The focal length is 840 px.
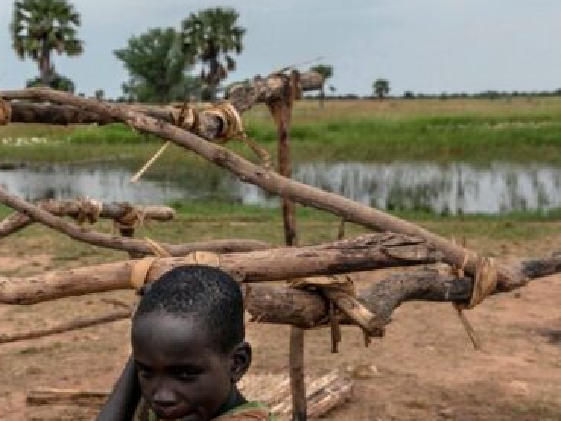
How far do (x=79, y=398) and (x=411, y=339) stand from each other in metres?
2.89

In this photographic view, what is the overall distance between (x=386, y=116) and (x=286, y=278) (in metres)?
34.0

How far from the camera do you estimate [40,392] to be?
14.0ft

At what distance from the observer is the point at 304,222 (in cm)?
1136

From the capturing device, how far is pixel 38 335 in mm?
3529

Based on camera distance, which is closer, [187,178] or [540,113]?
[187,178]

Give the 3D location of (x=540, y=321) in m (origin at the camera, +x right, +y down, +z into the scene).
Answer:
(2.03, 0.87, 6.76)

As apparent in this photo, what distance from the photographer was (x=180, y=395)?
49.7 inches

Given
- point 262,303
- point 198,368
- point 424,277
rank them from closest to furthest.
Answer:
point 198,368 → point 262,303 → point 424,277

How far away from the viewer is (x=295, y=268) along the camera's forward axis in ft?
6.44

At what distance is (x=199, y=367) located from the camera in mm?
1241

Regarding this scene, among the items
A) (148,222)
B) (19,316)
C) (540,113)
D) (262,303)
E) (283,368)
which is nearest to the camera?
(262,303)

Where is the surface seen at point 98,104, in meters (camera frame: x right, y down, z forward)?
(-0.53, -0.31, 2.42)

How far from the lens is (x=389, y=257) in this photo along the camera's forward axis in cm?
200

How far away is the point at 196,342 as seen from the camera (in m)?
1.22

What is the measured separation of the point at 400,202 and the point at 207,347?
13.0 metres

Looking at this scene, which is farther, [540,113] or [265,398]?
[540,113]

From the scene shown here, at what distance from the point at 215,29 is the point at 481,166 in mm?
19186

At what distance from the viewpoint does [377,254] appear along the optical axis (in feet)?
6.51

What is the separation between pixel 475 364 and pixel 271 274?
4099 mm

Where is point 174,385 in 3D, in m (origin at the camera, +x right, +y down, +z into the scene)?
(-0.16, 0.26, 1.25)

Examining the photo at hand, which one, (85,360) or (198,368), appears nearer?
(198,368)

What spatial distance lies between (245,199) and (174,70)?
27.0 meters
